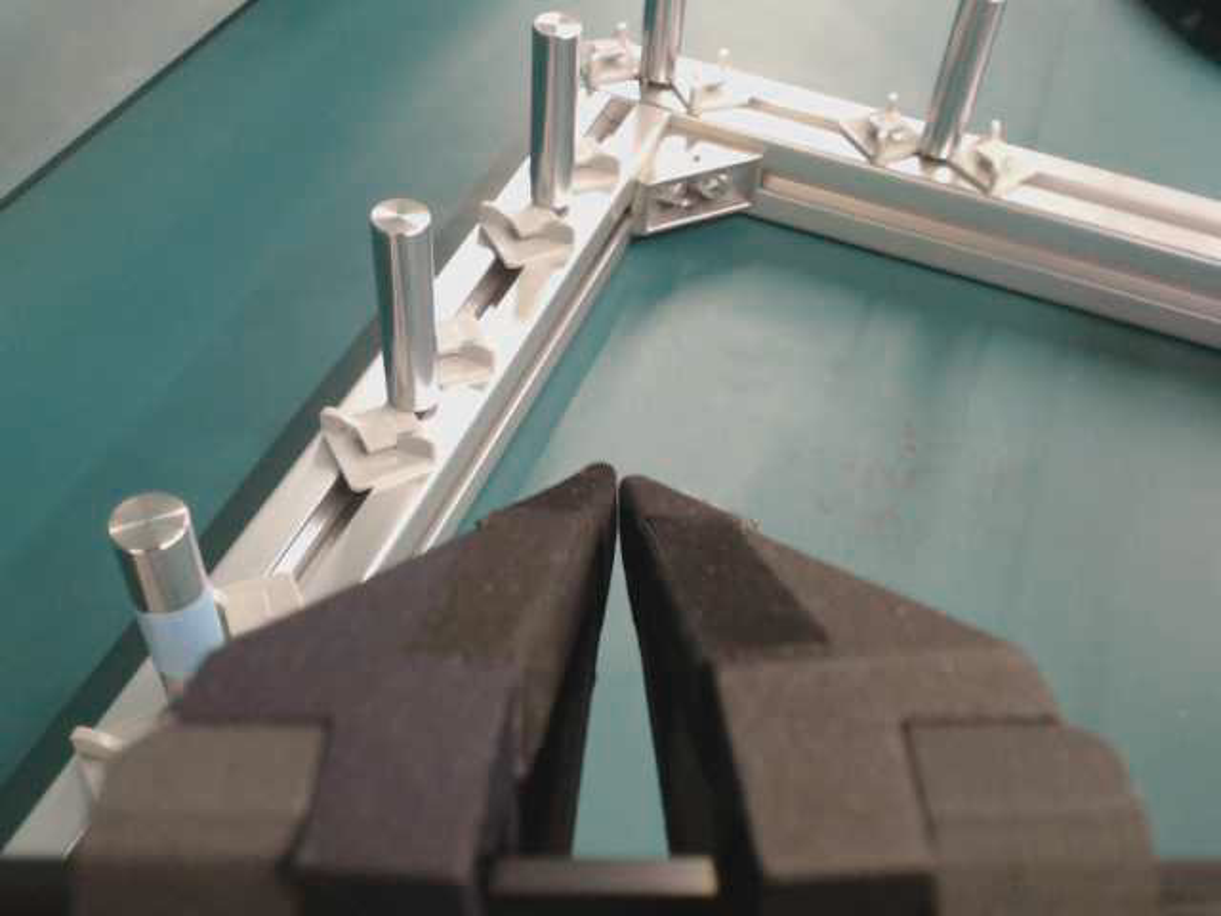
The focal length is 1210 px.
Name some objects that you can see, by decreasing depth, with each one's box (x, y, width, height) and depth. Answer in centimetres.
- metal angle bracket: [582, 23, 59, 69], 37.6 cm
- silver metal rod: [641, 0, 46, 86], 36.7 cm
- metal angle bracket: [673, 48, 77, 68], 36.5 cm
- metal angle bracket: [839, 94, 82, 72], 35.3 cm
- silver metal rod: [921, 0, 84, 160], 34.9 cm
- metal angle bracket: [633, 130, 128, 107], 34.6 cm
- metal angle bracket: [950, 120, 88, 77], 34.4 cm
- aluminum profile frame: [8, 71, 1213, 784], 33.5 cm
- silver metal rod: [530, 11, 52, 201], 28.1 cm
- silver metal rod: [370, 198, 67, 216], 22.8 cm
- metal angle bracket: [216, 572, 89, 65], 22.3 cm
- metal angle bracket: [71, 714, 97, 89], 20.1 cm
- silver metal rod: [109, 492, 116, 205], 17.7 cm

